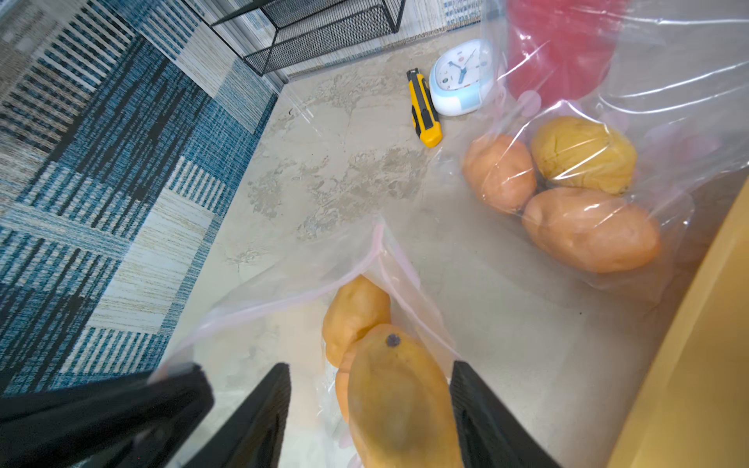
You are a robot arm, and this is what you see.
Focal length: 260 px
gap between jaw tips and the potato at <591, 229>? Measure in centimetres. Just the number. 20.8
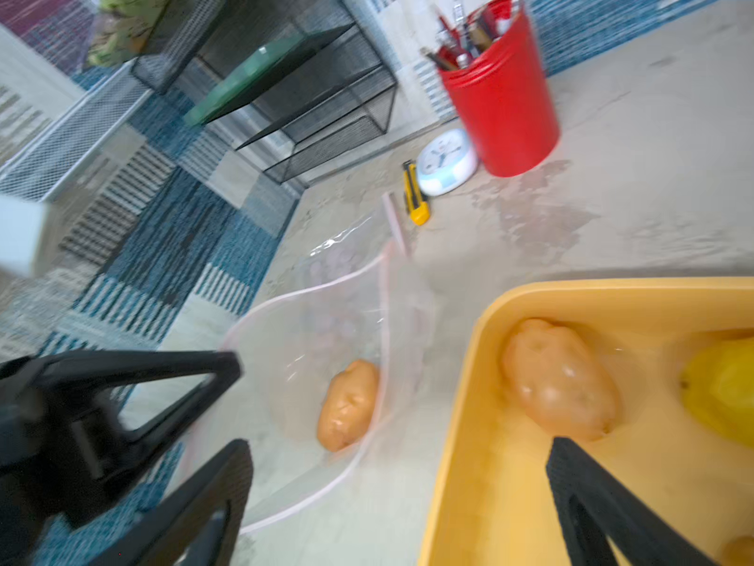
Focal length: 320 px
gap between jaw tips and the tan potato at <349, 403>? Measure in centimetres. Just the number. 24.8
